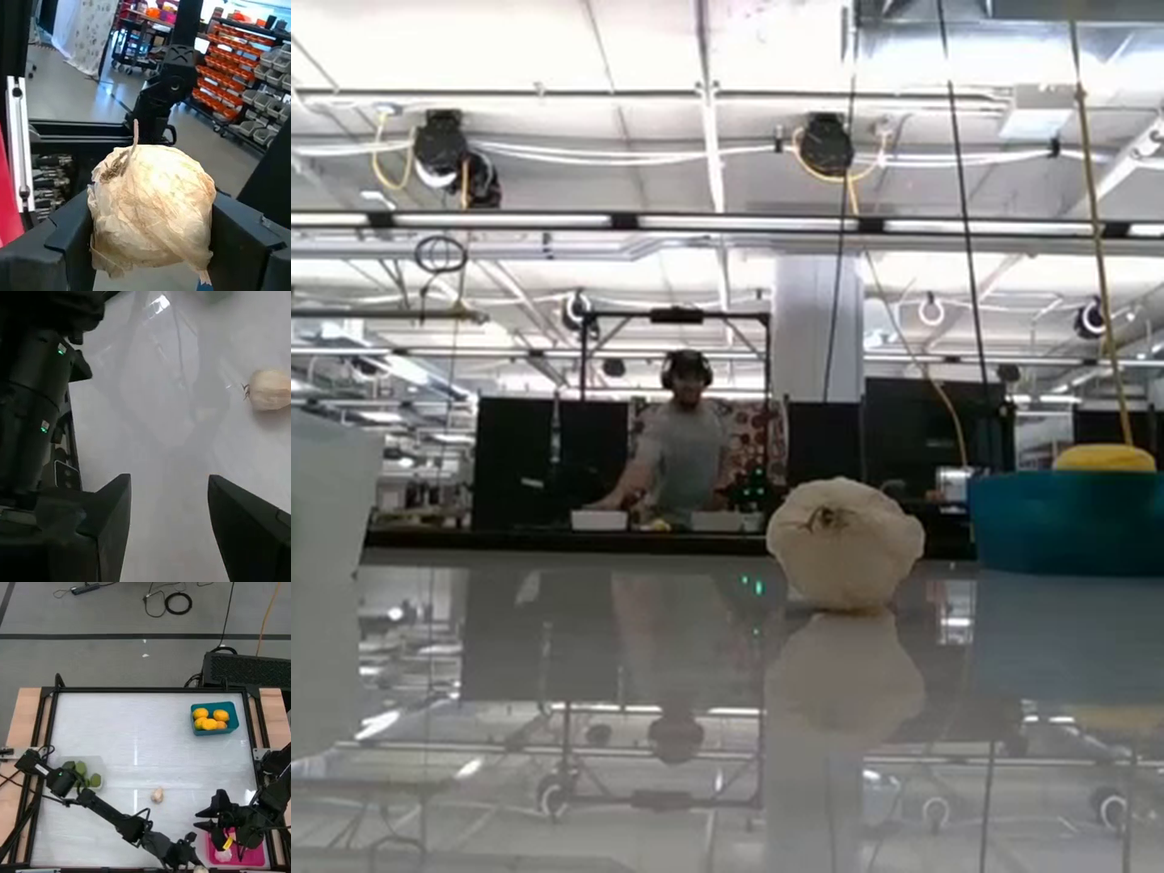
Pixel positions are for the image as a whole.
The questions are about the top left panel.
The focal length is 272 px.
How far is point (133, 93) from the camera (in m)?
3.573
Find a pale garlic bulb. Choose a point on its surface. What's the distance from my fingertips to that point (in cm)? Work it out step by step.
Where the fingertips would meet: pixel (146, 200), depth ≈ 11.0 cm
Pale garlic bulb: pixel (154, 208), depth ≈ 8.0 cm
Ahead = object depth − fingertip depth = 8.0 − 11.0 = -3.0 cm
Right of the fingertips ≈ -0.1 cm
Down from the fingertips ≈ -0.3 cm
Distance = √(ahead² + right² + down²) = √((-3.0)² + (-0.1)² + (-0.3)²) = 3.0 cm
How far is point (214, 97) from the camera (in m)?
3.553
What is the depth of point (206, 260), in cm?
8.5
